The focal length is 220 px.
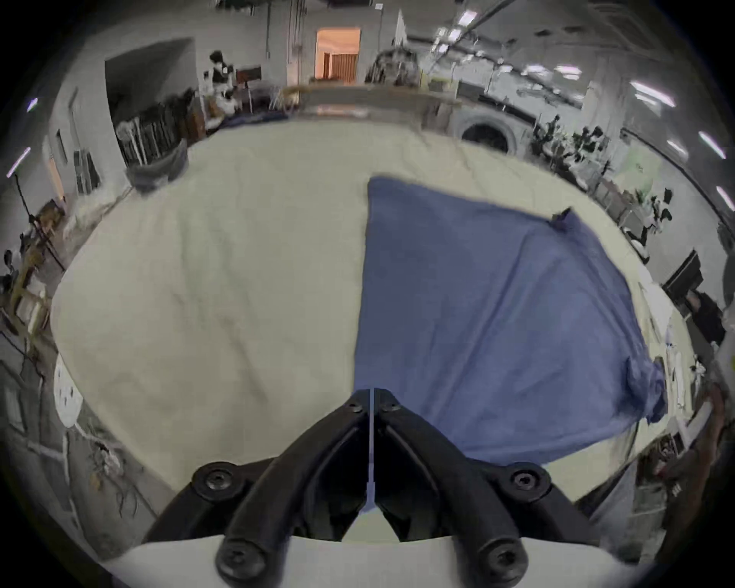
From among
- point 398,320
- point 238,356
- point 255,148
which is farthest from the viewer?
point 255,148

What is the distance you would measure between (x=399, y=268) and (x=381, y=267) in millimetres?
20

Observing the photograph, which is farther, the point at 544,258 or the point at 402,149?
the point at 402,149

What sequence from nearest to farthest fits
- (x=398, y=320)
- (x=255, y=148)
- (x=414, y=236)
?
(x=398, y=320) < (x=414, y=236) < (x=255, y=148)

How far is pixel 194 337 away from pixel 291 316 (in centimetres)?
9.9

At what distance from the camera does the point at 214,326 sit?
168 millimetres

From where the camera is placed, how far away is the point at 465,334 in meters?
0.206

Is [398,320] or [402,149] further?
[402,149]

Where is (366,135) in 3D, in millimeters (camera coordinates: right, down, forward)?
(-4, -416, 473)

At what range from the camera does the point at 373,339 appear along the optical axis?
0.632 ft

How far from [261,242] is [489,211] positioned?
1.184ft

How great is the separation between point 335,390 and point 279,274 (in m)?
0.124

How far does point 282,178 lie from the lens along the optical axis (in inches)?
12.02

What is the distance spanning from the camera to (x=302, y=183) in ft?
0.989

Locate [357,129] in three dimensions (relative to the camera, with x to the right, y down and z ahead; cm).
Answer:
(-3.0, -46.7, 50.2)

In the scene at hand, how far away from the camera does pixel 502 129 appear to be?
3.177ft

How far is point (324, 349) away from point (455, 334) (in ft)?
0.421

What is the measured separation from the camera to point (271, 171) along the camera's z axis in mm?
316

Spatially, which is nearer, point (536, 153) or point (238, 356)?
point (238, 356)

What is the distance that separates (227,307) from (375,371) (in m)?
0.150

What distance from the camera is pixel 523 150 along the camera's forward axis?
102.4cm

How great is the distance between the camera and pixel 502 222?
1.046ft

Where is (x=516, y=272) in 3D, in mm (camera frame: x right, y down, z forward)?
(207, -31, 259)
